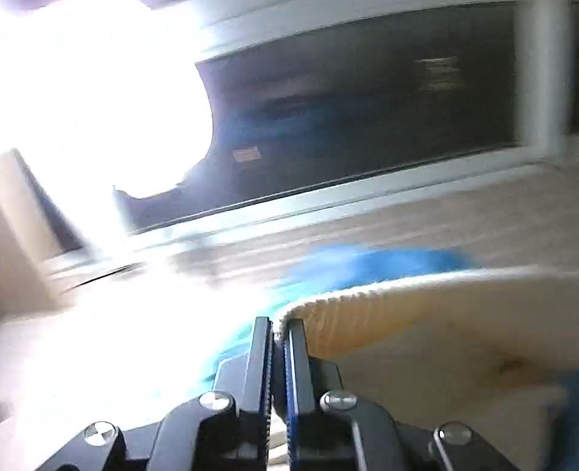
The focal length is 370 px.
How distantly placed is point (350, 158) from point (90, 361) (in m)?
0.55

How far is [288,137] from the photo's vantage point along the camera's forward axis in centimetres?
58.5

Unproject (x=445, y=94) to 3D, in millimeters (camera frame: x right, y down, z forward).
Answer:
(245, -219, 520)

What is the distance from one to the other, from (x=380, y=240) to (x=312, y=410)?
19.58 inches

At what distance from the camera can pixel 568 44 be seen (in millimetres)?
392

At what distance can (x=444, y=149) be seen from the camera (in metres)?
0.59

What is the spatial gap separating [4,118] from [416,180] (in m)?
0.71

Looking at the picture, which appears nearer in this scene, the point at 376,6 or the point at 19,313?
the point at 376,6

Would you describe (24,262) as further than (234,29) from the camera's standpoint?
Yes

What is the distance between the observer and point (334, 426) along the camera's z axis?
7.4cm

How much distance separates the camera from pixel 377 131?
57.2 cm

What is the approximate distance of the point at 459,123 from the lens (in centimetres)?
55.1

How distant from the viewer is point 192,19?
412 mm

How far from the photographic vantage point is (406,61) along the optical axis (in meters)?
0.49

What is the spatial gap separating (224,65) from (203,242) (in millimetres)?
318

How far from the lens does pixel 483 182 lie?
570mm

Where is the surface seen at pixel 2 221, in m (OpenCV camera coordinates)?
(-0.528, -0.024, 0.542)

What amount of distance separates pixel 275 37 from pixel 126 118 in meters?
0.23

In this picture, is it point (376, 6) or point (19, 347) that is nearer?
point (376, 6)

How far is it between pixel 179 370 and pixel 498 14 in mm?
683

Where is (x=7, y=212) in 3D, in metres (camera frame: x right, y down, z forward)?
(-0.515, -0.041, 0.544)
